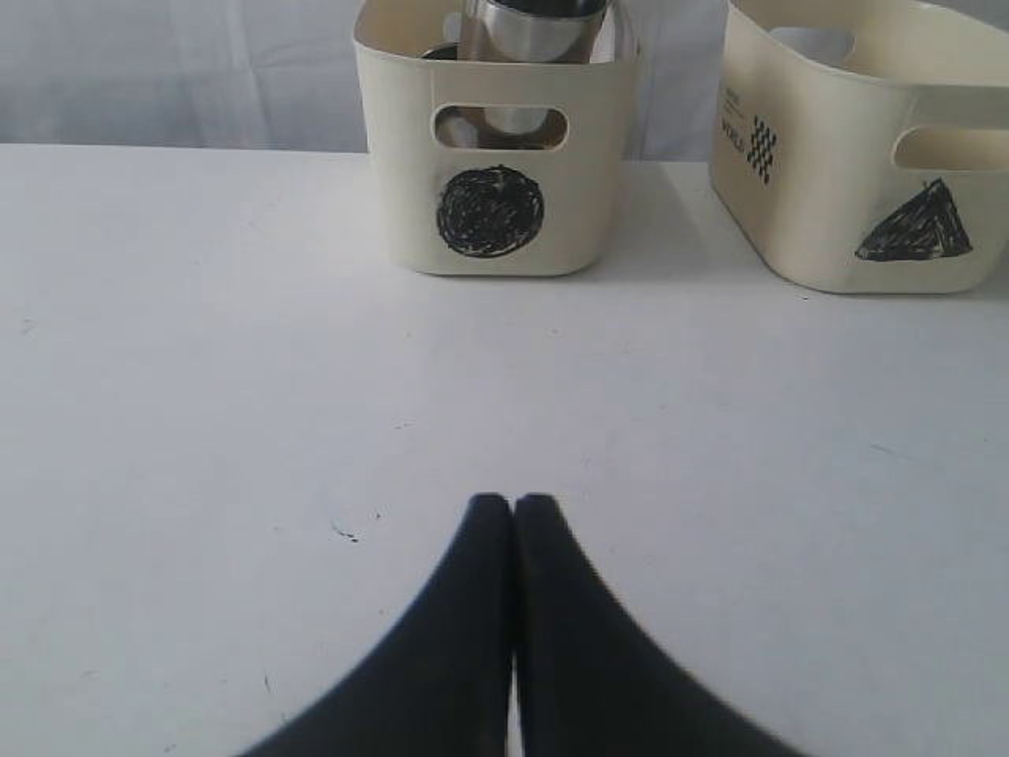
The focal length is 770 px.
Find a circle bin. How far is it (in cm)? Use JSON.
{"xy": [481, 208], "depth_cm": 47.8}
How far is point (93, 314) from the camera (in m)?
0.47
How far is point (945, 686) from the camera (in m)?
0.28
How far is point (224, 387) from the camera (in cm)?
41.2
